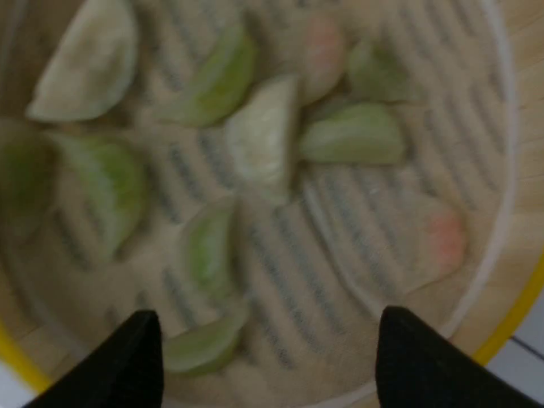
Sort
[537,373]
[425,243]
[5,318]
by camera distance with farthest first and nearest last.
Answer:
1. [425,243]
2. [5,318]
3. [537,373]

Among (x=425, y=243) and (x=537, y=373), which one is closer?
(x=537, y=373)

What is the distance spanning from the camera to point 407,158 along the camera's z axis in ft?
0.920

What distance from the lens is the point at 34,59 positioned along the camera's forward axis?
239 millimetres

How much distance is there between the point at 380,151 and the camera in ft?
0.883

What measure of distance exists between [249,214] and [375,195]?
70mm

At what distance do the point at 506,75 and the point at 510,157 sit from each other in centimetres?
4.3

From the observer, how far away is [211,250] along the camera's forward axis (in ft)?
0.813

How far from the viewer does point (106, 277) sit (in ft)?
0.785

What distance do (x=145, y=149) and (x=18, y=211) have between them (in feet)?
0.213

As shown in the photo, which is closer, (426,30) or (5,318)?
(5,318)

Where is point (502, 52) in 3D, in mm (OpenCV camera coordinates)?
(120, -79, 277)

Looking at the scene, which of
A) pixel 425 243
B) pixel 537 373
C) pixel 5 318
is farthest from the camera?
pixel 425 243

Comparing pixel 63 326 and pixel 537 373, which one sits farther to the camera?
pixel 63 326

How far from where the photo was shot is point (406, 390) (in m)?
0.100

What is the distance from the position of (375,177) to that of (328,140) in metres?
0.036

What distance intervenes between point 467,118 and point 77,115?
20.1 centimetres

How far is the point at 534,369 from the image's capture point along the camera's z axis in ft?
0.300

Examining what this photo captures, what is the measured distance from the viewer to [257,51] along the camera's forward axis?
262mm

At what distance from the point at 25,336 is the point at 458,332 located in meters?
0.186

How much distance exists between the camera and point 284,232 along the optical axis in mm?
264

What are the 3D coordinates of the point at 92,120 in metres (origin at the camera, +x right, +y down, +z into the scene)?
(-0.087, -0.041, 0.245)

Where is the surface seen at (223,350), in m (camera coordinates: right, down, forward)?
(-0.024, 0.073, 0.255)
